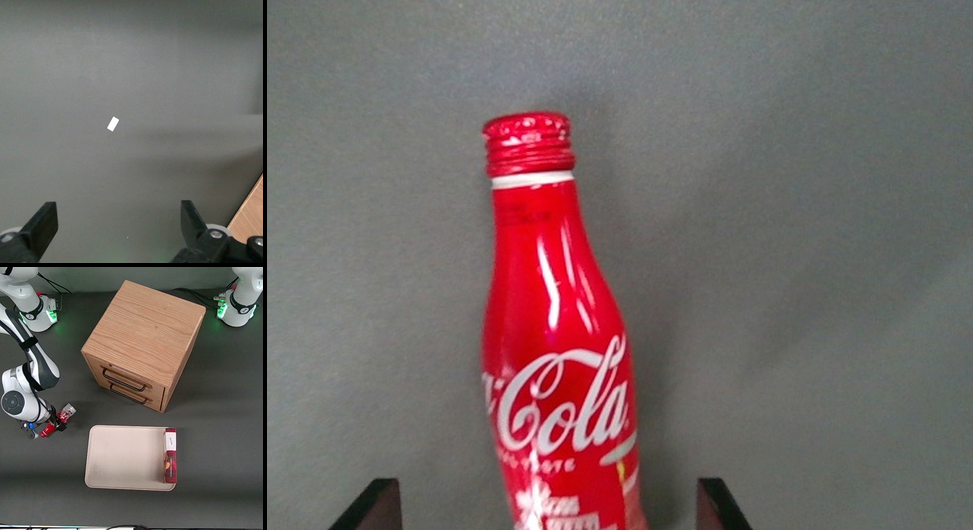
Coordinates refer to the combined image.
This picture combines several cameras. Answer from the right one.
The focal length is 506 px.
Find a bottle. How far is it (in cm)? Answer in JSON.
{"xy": [556, 393], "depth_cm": 14.5}
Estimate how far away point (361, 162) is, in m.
0.177
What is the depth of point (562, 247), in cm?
14.8
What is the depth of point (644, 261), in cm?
19.4
